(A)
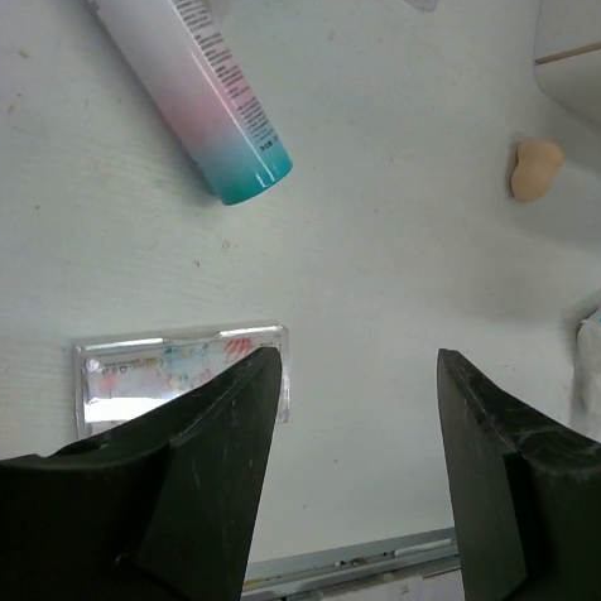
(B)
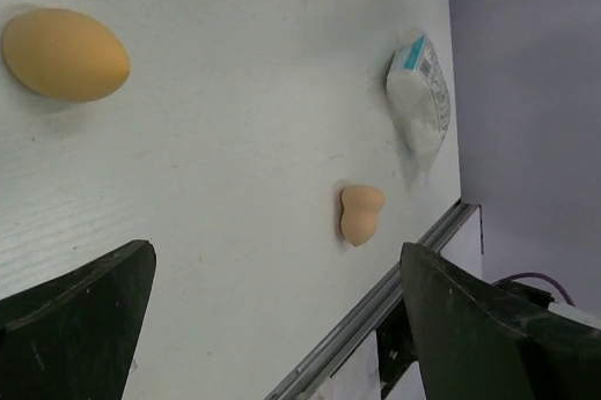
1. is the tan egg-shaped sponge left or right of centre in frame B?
left
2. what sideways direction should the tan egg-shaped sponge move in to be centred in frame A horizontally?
left
